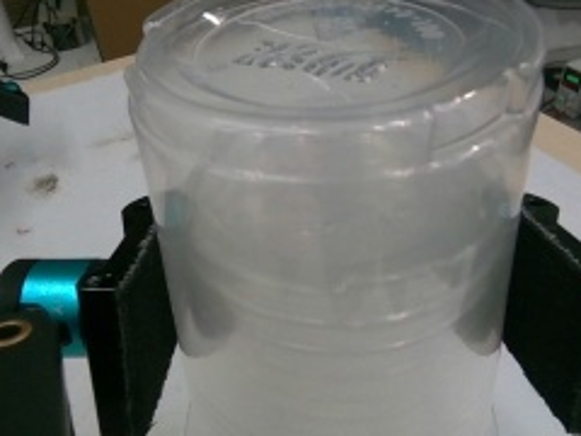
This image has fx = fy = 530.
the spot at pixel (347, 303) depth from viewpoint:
7.2 centimeters.
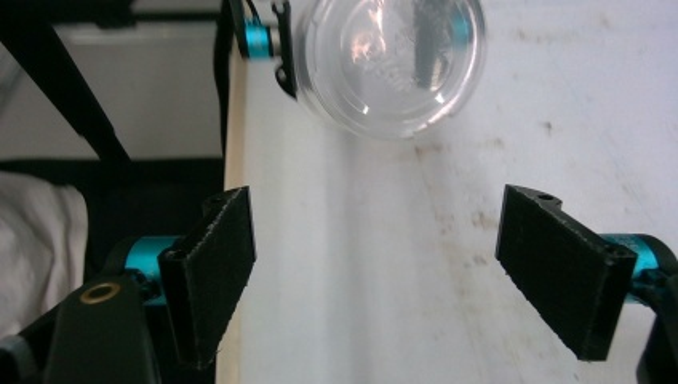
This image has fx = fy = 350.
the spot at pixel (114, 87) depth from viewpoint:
110.6 centimeters.
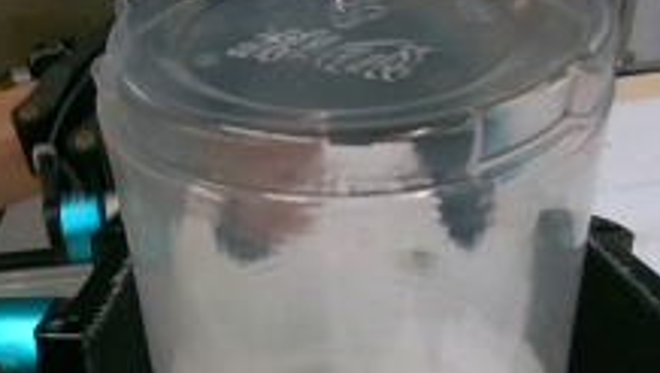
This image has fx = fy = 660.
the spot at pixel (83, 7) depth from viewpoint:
216.2 centimeters.
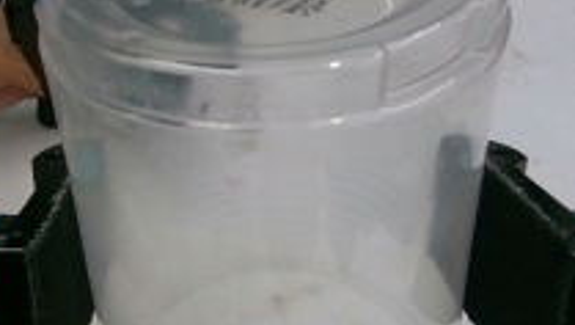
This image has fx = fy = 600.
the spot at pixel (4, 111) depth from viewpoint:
41.8 centimeters.
